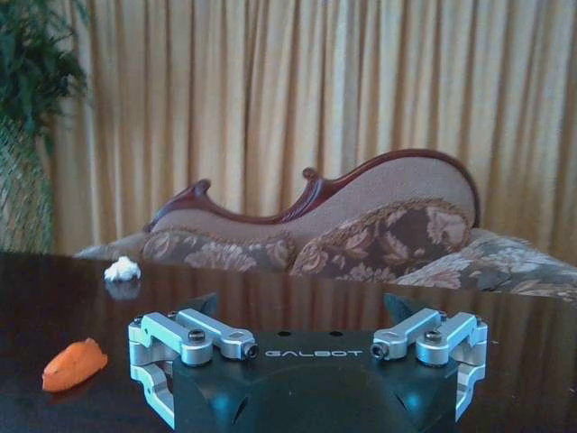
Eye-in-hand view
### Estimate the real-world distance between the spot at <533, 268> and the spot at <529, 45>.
I get 164 cm.

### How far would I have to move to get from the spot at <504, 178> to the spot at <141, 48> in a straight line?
It comes to 246 cm.

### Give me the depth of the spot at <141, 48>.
Looks like 233 cm.

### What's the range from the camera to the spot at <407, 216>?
145 cm or so.

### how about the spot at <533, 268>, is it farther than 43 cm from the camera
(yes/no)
Yes.

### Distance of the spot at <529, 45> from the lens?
It's roughly 201 cm from the lens.

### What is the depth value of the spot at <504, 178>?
I'd estimate 212 cm.

